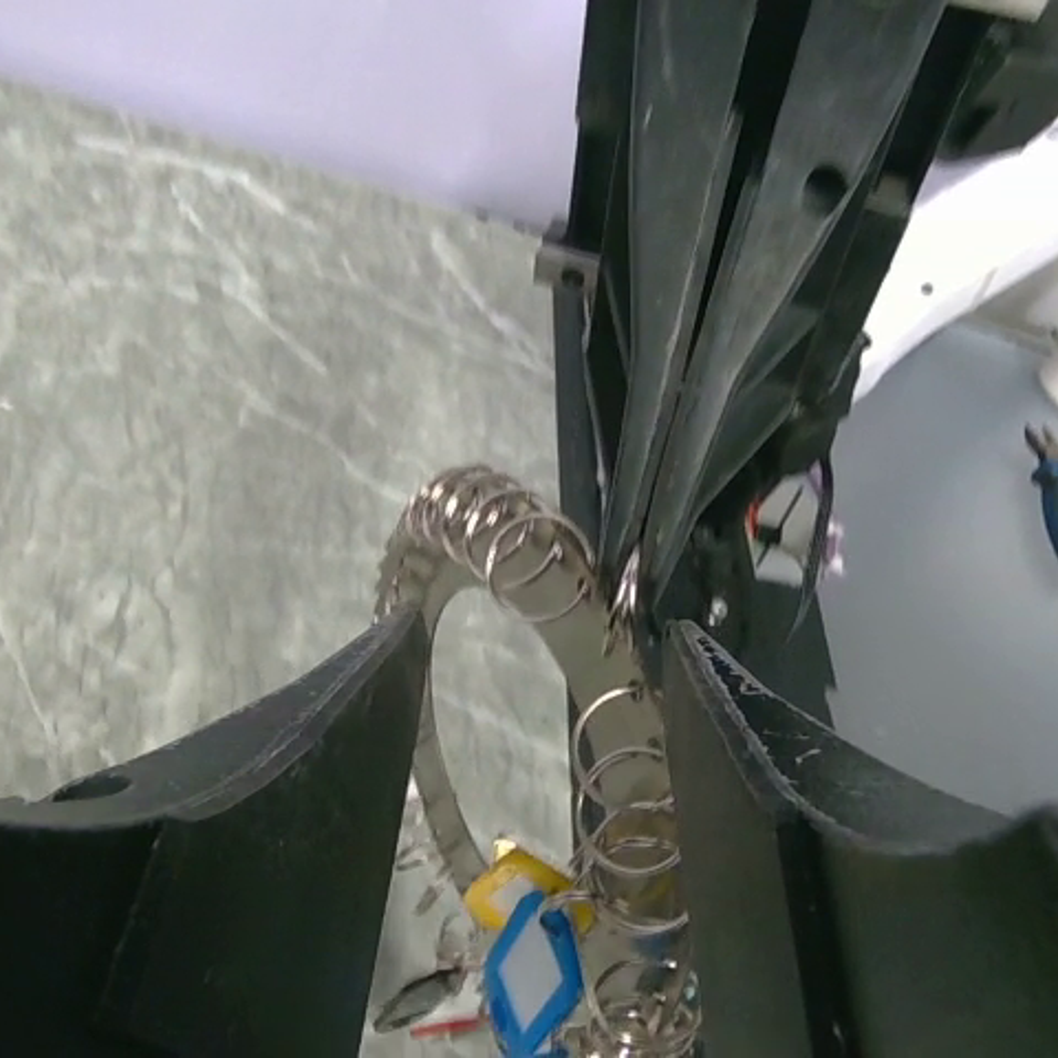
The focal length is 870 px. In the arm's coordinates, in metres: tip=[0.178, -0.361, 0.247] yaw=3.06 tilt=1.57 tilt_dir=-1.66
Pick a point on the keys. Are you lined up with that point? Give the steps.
Keys: at (527, 966)
Where the gripper would land if it went straight down: (358, 952)
Gap right in the image: about 0.014 m
Gap up in the image: about -0.041 m
Image right, in the arm's axes = (cos(yaw), sin(yaw)) = (cos(3.06), sin(3.06)) = (-0.997, 0.082)
Image up, in the arm's axes = (-sin(yaw), cos(yaw)) = (-0.082, -0.997)
Move = gap right * image right + gap up * image up = 0.014 * (-0.997, 0.082) + (-0.041) * (-0.082, -0.997) = (-0.011, 0.042) m
Target = tip + move = (0.178, -0.361) + (-0.011, 0.042) = (0.167, -0.319) m
Distance to move = sqrt((-0.011)^2 + 0.042^2) = 0.043 m
Lined up (within 0.02 m)? 0.043 >= 0.02, so no
